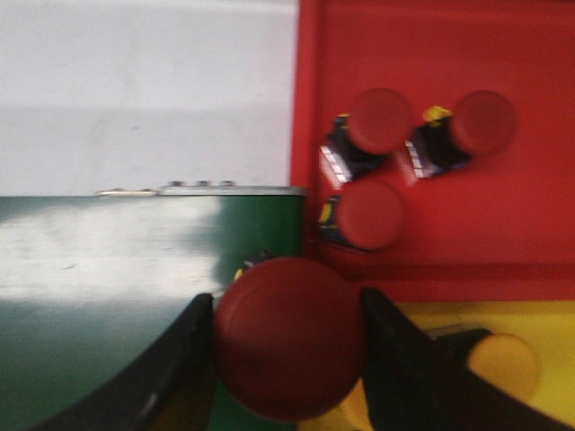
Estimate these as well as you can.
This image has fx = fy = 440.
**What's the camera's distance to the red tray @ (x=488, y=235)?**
31.5 centimeters

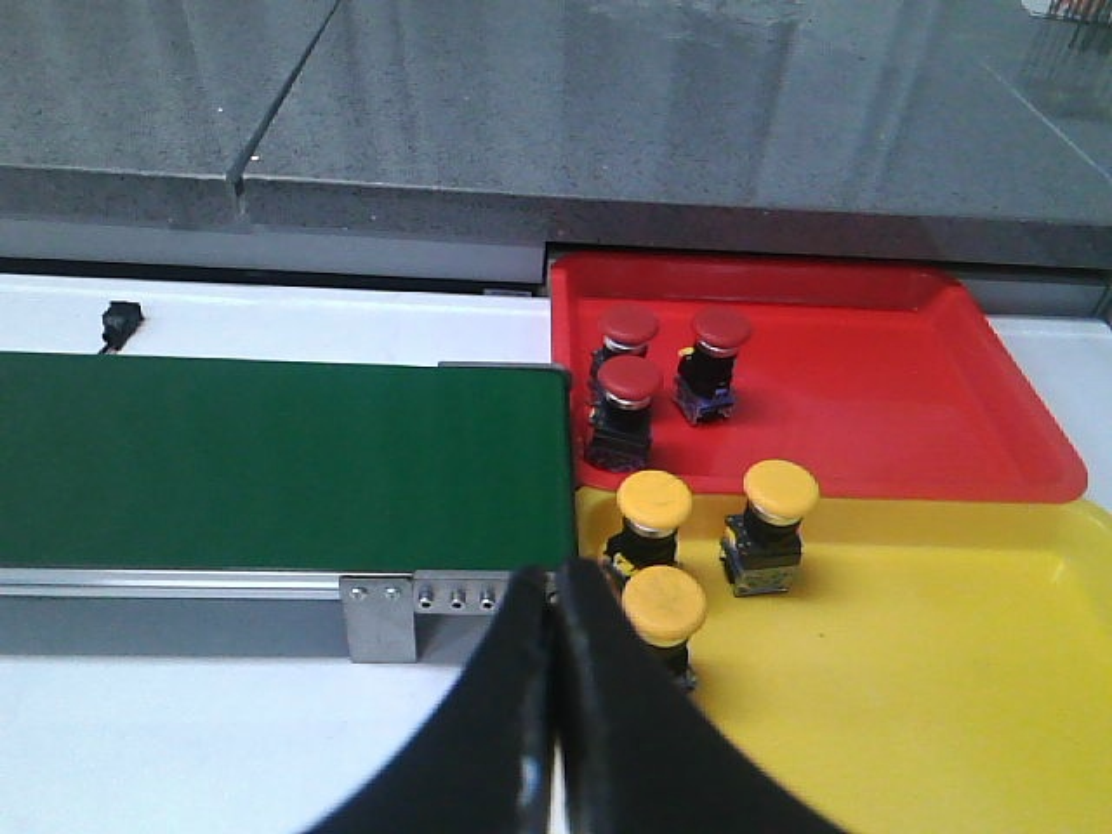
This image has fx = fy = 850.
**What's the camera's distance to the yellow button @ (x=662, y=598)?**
38.3 centimeters

